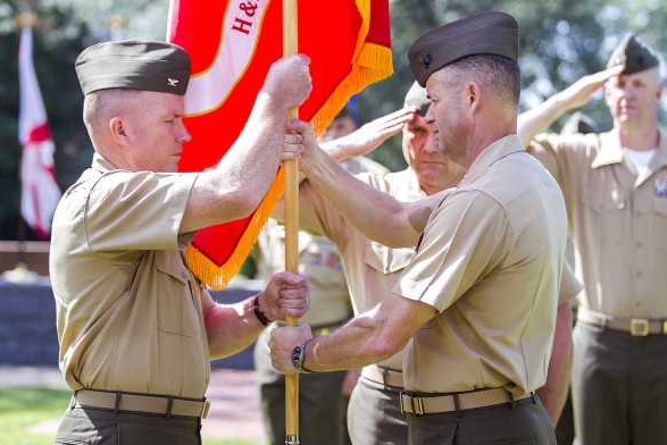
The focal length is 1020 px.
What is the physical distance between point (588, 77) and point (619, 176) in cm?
62

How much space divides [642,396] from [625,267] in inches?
28.8

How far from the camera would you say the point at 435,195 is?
166 inches

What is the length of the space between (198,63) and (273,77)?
0.58m

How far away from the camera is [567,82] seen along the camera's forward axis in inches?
1333

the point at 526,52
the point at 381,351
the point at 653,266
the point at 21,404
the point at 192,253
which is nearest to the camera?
the point at 381,351

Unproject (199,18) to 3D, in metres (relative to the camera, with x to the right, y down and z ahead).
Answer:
(-0.55, -0.83, 4.19)

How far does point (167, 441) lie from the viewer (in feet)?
11.6

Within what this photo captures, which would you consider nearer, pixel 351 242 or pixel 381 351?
pixel 381 351

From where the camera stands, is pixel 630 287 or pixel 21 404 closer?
pixel 630 287

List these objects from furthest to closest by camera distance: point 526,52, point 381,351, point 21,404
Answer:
point 526,52, point 21,404, point 381,351

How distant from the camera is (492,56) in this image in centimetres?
352

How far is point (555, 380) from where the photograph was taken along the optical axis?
15.1ft

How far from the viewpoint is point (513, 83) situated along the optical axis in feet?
11.7

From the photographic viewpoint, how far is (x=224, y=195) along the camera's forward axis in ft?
10.9

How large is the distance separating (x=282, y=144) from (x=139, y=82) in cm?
56

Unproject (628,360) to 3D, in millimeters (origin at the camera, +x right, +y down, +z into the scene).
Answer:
(1667, 779, 5783)

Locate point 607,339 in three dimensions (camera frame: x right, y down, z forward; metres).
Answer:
(1.57, 0.67, 5.86)

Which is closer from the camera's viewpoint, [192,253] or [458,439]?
[458,439]

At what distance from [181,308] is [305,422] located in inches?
118

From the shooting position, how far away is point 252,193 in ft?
11.0

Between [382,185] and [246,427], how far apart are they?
5492 millimetres

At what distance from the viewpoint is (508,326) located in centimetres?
341
